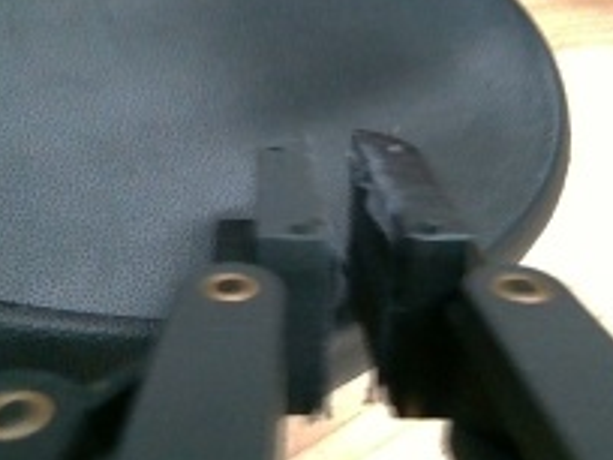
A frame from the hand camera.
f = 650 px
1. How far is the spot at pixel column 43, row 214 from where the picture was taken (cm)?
10.0 cm
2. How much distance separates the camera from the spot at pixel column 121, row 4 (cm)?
11.9 cm
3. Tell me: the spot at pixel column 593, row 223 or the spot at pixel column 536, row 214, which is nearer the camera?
the spot at pixel column 536, row 214
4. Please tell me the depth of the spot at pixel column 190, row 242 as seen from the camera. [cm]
10.3 cm
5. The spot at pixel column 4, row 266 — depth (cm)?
9.6 cm
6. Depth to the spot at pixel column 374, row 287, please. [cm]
8.7 cm
